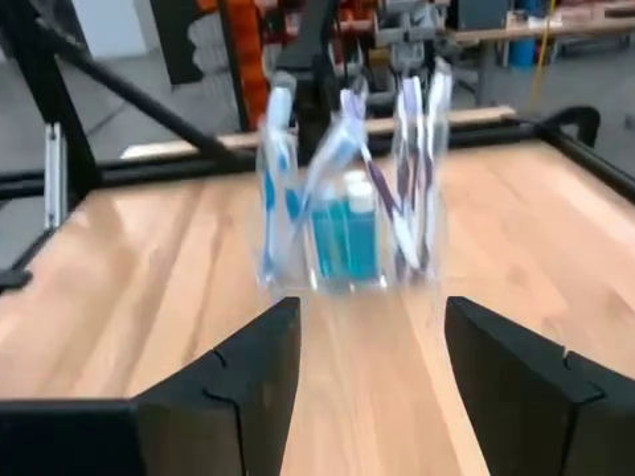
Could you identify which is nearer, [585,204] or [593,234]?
[593,234]

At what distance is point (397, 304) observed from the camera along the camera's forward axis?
15.25 inches

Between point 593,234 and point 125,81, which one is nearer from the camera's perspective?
point 593,234

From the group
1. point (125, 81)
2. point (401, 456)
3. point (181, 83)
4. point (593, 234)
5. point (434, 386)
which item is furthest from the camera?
point (181, 83)

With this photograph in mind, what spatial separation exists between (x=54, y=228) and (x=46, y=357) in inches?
10.25

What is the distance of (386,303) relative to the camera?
39.0cm

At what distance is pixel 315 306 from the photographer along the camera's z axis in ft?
1.30

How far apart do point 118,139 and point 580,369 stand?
3463 mm

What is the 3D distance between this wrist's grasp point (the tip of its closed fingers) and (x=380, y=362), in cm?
24.2

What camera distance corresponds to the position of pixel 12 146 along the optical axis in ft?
10.04

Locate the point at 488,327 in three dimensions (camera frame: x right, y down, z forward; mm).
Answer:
(34, 18, 83)

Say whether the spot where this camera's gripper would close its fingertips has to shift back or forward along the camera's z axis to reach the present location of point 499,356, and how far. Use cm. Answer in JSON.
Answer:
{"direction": "back", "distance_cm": 3.3}

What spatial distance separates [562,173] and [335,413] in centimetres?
47.1

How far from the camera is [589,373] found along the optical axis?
0.207 ft

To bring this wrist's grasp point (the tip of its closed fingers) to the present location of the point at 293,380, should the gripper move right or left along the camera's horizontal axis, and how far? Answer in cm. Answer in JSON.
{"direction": "left", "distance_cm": 2.0}

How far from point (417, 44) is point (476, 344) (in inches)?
87.63

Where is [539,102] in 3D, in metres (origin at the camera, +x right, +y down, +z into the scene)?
(1.714, -1.048, 3.194)

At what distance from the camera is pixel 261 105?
8.138 ft

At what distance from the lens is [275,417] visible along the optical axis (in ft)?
0.26

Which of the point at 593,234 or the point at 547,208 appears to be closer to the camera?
the point at 593,234

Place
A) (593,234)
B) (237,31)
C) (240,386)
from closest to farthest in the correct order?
(240,386) → (593,234) → (237,31)

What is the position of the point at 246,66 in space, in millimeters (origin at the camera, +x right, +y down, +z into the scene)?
(-389, -947, 2349)

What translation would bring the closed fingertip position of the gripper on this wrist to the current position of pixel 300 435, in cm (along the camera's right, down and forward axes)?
(-2.6, 11.7, 18.0)

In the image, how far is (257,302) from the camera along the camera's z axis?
0.41 m

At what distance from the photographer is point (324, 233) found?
39.0 cm

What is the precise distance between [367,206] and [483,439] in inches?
11.92

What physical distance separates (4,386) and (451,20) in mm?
2251
